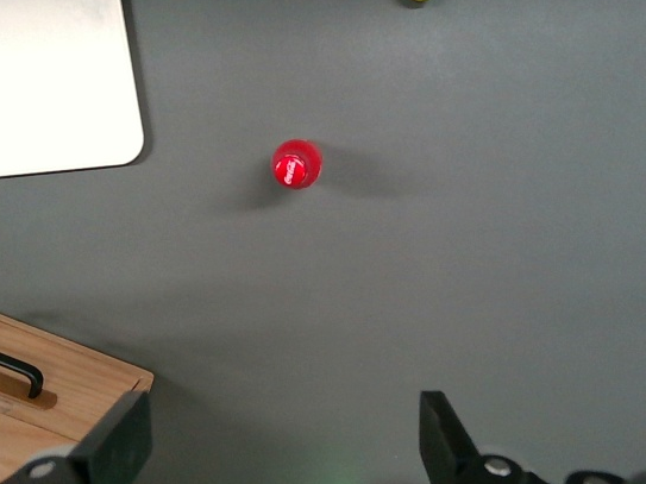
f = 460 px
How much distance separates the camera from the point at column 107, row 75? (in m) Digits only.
0.557
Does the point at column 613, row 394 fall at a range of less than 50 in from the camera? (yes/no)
yes
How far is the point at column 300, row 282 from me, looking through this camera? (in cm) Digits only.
62.1
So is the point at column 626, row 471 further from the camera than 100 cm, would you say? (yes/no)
no
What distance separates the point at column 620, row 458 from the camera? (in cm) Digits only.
69.5
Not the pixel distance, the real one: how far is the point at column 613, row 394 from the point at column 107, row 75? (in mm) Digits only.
818
